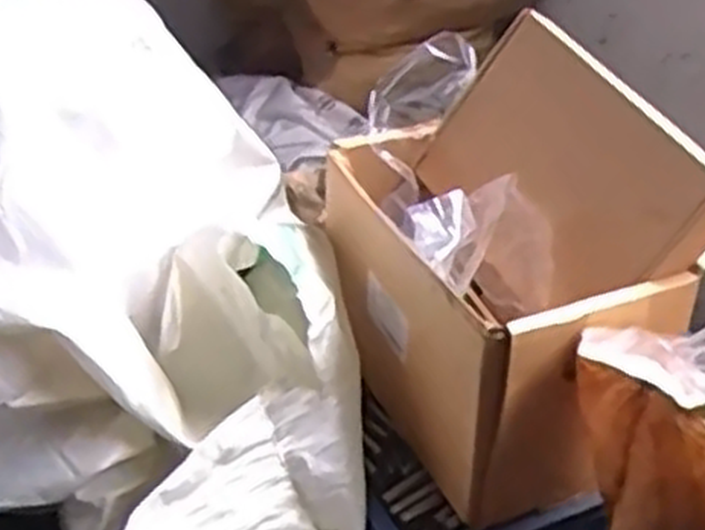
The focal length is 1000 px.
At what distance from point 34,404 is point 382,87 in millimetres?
431

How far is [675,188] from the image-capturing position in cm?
73.5

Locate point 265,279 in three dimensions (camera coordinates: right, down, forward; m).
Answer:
(-0.092, 0.015, 1.069)

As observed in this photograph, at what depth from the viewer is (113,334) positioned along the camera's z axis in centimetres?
87.1

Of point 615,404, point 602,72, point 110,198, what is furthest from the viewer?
point 110,198

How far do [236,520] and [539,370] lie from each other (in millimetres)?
261

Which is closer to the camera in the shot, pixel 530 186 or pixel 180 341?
pixel 530 186

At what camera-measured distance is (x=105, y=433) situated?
78.9 cm

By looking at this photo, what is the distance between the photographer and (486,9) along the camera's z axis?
60.71 inches

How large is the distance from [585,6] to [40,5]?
86.8 centimetres

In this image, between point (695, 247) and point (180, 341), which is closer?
point (695, 247)

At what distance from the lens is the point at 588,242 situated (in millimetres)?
775

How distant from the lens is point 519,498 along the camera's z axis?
2.664 ft

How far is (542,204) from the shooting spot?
2.665ft

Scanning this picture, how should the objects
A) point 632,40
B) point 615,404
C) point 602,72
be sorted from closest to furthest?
1. point 615,404
2. point 602,72
3. point 632,40

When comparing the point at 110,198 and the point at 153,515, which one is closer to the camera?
the point at 153,515

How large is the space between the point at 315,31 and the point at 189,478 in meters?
0.94

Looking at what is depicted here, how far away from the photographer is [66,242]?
0.84m

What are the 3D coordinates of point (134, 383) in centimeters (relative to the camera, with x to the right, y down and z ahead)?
(-18.9, 10.3, 88.3)

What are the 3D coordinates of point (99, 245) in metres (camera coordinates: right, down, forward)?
(-0.221, -0.017, 0.885)

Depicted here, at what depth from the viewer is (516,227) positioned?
81.6cm

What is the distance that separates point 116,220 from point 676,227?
1.586 feet

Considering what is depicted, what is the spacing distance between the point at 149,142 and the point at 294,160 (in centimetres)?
46.7
